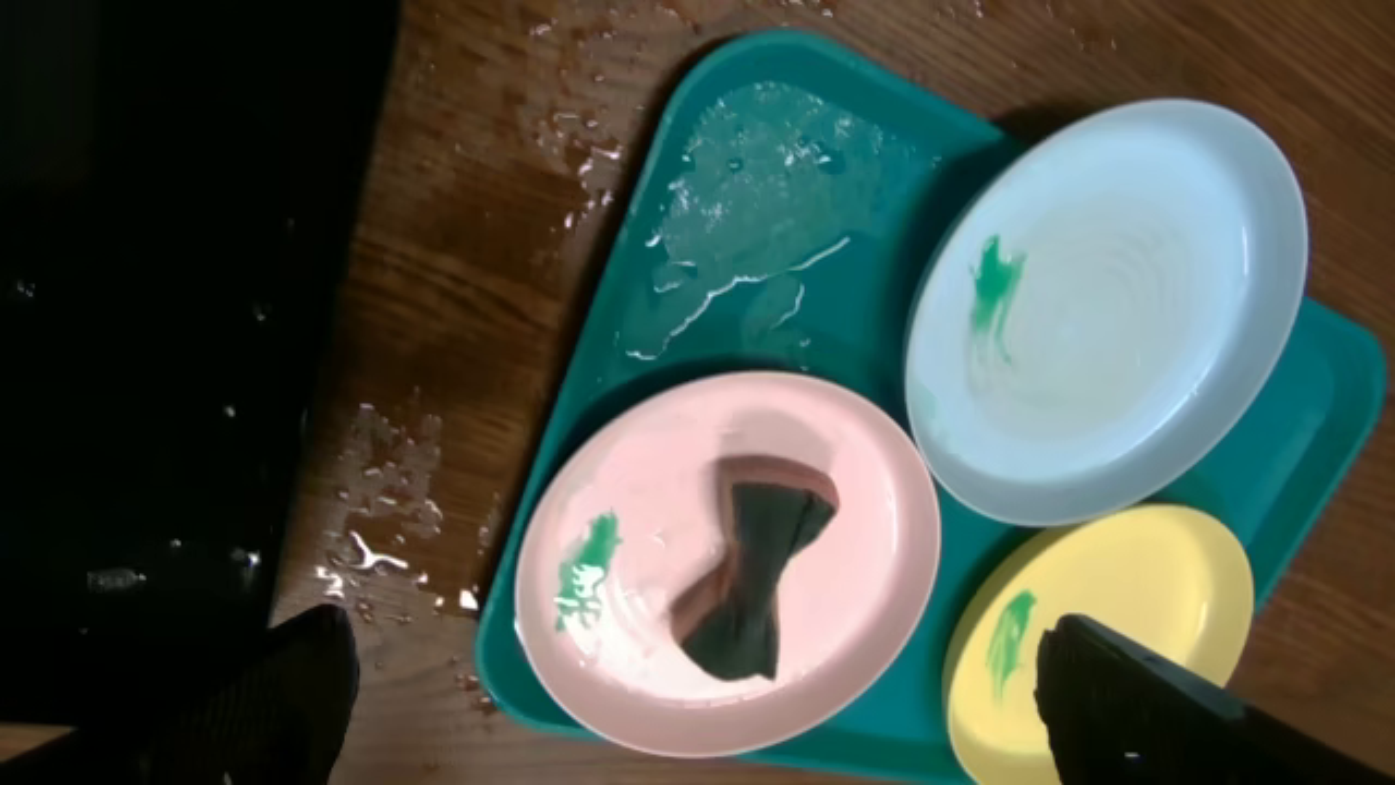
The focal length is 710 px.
Question: Does the plate located at (622, 546) have a width smaller than 300 mm? Answer in JSON.
Answer: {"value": true}

Question: Toward the plate located at (622, 546) in the image: is the turquoise tray located at (816, 166) moved up or down? Answer in JSON.
Answer: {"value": "down"}

